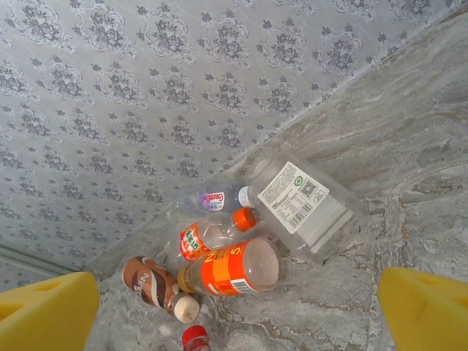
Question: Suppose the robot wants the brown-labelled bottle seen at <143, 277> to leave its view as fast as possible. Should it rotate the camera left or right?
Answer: right

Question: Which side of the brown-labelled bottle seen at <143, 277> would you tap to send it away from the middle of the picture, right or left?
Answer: right

